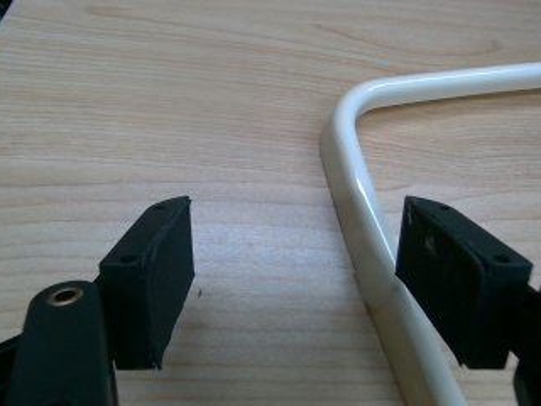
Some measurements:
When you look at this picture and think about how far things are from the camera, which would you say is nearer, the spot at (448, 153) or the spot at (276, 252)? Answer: The spot at (276, 252)
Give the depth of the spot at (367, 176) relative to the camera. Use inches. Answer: Approximately 5.1 inches
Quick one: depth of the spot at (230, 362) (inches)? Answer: Approximately 4.3 inches
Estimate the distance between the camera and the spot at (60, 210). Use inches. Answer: Approximately 5.0 inches
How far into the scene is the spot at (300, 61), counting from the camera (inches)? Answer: Approximately 6.9 inches
